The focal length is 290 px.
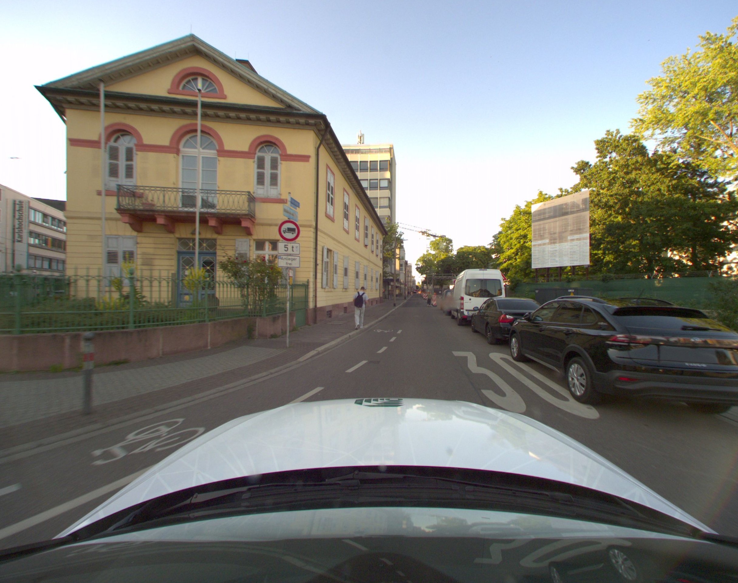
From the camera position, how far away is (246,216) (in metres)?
11.7

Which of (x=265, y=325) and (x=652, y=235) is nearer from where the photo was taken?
(x=265, y=325)

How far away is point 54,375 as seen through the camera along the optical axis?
503cm

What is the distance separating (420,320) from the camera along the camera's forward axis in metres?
15.5

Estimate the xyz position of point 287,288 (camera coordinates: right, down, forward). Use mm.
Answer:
(-3005, -124, 10861)

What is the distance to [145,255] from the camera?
12072mm

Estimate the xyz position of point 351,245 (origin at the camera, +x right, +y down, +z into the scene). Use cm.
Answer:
(-126, -317, 2043)

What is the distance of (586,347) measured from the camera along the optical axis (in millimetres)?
3944

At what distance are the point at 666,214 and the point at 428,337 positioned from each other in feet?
86.5

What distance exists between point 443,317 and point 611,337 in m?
13.3

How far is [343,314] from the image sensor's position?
18105 millimetres

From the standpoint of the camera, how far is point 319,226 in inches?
545

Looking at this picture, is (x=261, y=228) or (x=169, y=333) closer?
(x=169, y=333)

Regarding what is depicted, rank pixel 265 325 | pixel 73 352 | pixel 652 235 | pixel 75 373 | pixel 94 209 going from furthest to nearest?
pixel 652 235, pixel 94 209, pixel 265 325, pixel 73 352, pixel 75 373

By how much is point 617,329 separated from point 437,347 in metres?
4.56

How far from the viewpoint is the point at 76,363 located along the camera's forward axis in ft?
18.3

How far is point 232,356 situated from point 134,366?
1.67 m

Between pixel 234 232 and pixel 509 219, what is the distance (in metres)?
46.8

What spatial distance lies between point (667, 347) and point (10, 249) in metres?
68.1

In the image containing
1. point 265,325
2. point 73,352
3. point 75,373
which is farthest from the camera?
point 265,325

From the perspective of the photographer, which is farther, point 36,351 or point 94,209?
point 94,209

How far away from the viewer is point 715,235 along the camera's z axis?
24632 millimetres

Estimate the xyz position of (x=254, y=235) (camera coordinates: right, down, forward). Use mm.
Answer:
(-4904, -2359, 12648)
